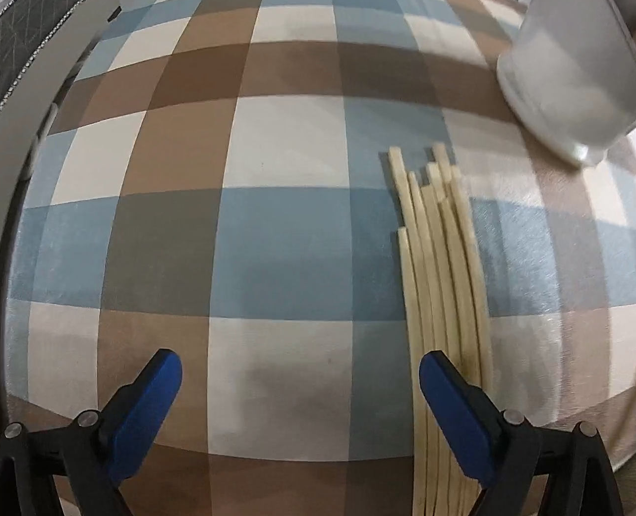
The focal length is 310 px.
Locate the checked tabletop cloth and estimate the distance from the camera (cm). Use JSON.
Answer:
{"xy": [285, 147], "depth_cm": 15.2}

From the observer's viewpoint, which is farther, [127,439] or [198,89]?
[198,89]

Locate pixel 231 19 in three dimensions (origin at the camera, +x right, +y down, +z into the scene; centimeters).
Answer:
(-6.8, -20.1, 19.0)

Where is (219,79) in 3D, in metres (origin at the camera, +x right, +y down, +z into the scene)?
(-0.061, -0.116, 0.167)

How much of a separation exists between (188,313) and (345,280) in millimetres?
72

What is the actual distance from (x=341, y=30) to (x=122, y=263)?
0.219 m

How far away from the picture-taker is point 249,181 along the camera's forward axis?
0.146 m

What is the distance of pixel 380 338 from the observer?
0.421 feet

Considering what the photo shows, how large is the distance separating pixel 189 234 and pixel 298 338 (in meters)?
0.071

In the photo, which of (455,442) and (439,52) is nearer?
(455,442)

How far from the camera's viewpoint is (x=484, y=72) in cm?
18.3

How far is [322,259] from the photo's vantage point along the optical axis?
0.137 meters

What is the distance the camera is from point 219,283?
0.433 ft

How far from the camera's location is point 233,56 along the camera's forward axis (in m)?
0.174

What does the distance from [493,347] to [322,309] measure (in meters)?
0.087

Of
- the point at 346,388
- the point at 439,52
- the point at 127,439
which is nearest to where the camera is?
the point at 127,439

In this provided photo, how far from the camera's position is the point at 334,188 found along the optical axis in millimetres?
147

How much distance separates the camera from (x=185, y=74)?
0.169 m
